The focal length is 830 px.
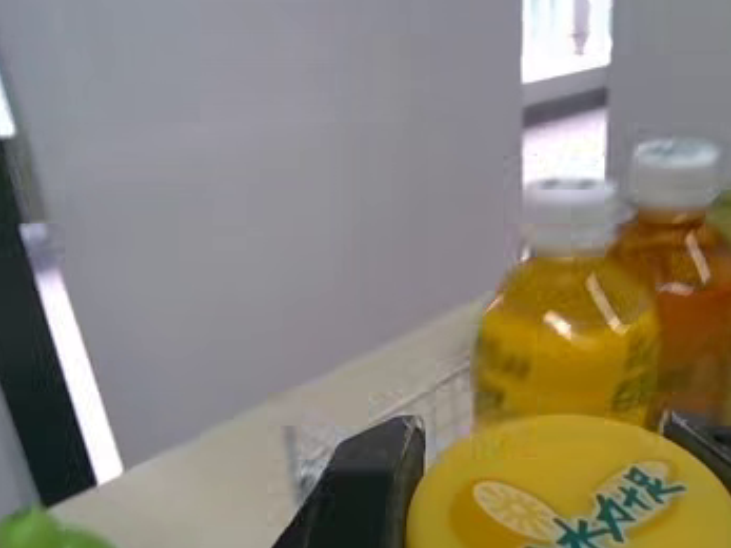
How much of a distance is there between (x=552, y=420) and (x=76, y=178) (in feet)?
2.41

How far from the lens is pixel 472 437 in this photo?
86 mm

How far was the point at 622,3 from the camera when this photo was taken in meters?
1.02

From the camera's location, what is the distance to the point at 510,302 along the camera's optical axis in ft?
0.83

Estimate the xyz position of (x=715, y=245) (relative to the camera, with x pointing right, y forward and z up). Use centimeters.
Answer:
(12.4, 28.4, 1.1)

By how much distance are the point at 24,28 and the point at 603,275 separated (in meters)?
0.59

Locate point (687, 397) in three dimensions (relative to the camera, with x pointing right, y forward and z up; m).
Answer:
(0.119, 0.291, -0.045)

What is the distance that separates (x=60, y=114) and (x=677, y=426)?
729 mm

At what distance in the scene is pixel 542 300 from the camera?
248mm

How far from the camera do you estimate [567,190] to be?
24.9 centimetres

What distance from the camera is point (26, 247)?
2.385ft

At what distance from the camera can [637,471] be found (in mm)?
77

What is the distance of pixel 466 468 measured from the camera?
0.264 feet

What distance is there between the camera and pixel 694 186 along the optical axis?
0.28 m

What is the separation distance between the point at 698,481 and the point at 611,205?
0.18m

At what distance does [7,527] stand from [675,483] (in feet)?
1.61

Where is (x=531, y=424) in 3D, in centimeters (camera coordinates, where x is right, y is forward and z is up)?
(1.8, 8.7, -1.6)
